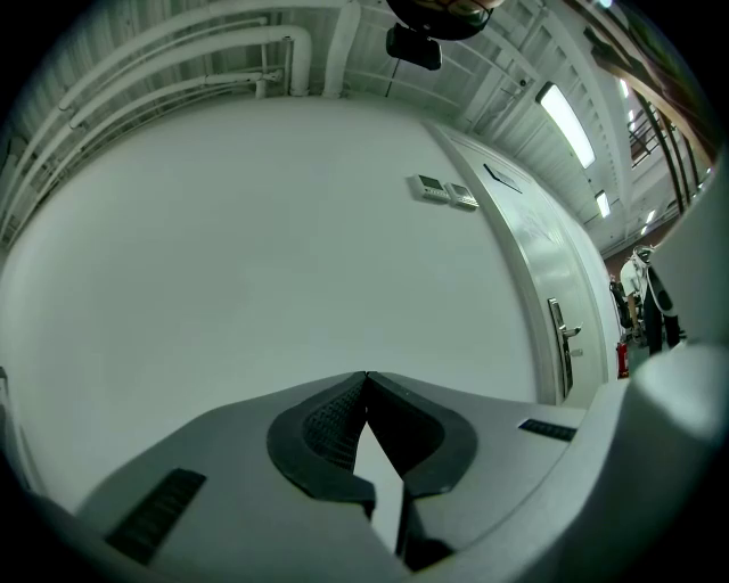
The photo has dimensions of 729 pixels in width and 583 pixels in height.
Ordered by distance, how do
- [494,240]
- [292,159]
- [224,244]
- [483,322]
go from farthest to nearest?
1. [494,240]
2. [292,159]
3. [483,322]
4. [224,244]

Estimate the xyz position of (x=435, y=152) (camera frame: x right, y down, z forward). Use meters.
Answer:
(0.280, -0.540, 0.542)

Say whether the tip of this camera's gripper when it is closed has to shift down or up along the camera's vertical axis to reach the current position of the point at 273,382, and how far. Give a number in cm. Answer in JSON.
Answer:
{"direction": "down", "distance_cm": 6.9}

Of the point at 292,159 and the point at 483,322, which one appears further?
the point at 292,159

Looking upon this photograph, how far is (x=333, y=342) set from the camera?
23.1 cm

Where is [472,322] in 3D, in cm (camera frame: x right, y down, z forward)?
(20.6, 6.5, 29.5)

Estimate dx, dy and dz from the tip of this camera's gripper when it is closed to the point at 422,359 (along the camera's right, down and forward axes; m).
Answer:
(0.082, 0.056, 0.139)

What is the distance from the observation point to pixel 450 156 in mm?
562

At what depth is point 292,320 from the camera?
0.749 ft

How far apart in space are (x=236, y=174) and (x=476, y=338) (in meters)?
0.621

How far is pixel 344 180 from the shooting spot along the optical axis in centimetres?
35.3

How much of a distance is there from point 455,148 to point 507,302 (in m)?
0.664

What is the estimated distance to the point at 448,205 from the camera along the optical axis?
41.1cm

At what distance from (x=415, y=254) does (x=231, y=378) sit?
35.9 centimetres

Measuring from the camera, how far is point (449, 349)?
0.265 meters

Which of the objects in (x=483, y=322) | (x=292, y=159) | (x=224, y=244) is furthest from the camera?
(x=292, y=159)

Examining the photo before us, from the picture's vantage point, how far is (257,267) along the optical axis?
0.243 m

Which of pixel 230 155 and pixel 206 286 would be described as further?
pixel 230 155

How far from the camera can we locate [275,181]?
0.312 meters

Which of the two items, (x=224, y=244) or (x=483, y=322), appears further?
(x=483, y=322)

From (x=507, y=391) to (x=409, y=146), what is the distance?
776 mm

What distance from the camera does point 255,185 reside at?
29.8 cm

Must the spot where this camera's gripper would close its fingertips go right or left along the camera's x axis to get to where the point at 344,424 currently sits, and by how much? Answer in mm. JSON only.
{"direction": "left", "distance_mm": 18}

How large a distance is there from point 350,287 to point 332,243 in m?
0.086

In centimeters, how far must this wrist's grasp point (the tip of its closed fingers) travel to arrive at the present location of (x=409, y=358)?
15.7

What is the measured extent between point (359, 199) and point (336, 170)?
4.51 inches

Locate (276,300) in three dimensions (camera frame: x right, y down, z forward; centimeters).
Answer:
(-12.7, 1.6, 23.3)
